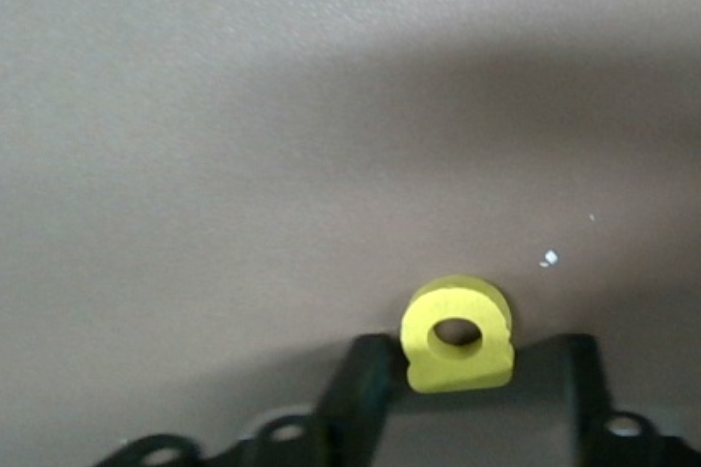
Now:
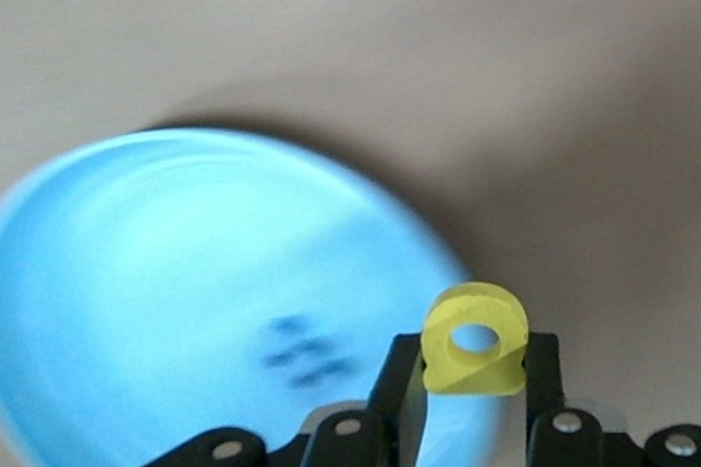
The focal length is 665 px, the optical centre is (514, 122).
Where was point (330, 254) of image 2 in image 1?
out of view
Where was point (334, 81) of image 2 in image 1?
out of view
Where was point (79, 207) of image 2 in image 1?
out of view
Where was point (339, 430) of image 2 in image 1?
on the gripper
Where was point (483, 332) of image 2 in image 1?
moved
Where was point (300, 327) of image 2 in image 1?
out of view
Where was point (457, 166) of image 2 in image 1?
out of view
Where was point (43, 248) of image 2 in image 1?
out of view
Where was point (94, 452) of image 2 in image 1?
out of view
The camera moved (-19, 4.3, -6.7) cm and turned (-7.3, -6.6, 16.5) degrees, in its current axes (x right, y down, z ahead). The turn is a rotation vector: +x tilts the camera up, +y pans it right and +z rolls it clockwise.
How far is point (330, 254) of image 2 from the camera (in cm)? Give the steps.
Same point in image 1: out of view, so can't triangulate
Depth by eye ≈ 24.9 cm
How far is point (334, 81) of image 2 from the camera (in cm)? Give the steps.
Same point in image 1: out of view, so can't triangulate
Depth by eye ≈ 23.7 cm
